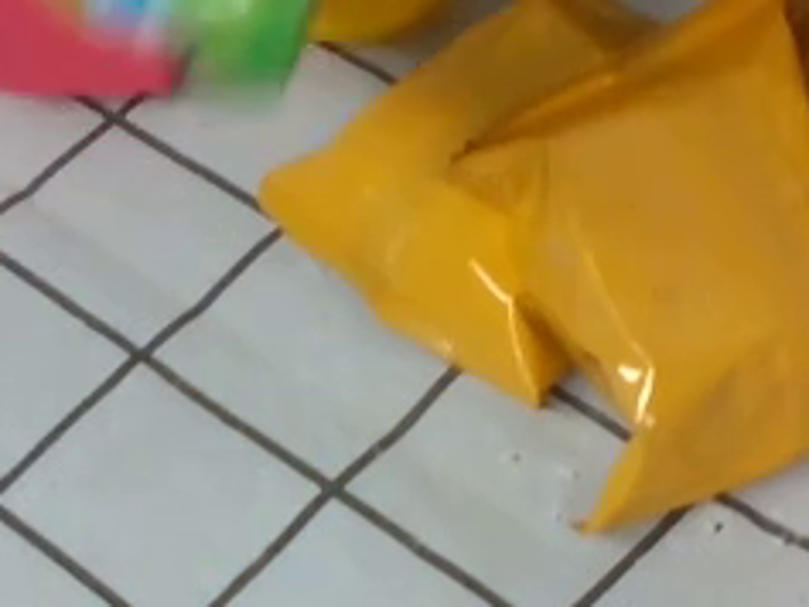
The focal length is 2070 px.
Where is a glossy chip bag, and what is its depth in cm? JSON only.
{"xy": [687, 243], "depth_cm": 32.7}
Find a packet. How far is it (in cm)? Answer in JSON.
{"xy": [370, 202], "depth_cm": 36.5}
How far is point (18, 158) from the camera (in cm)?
41.3
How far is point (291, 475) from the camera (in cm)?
36.2
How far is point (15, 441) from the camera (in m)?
0.38
